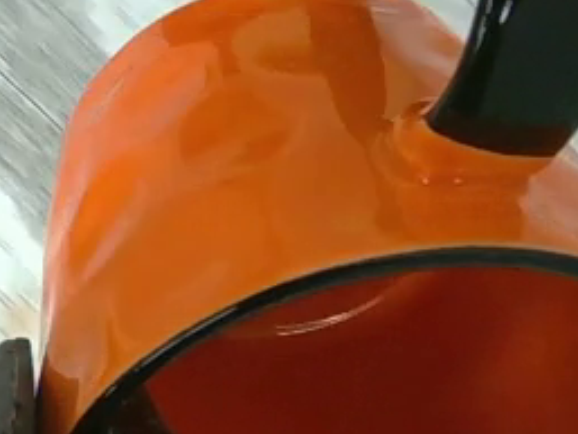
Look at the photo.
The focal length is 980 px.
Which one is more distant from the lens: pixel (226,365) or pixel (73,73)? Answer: Pixel (73,73)
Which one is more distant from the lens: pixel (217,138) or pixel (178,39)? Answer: Pixel (178,39)
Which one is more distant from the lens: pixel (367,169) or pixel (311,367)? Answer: Pixel (311,367)
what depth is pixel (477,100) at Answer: 102 mm
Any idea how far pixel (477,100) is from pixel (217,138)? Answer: 32 mm
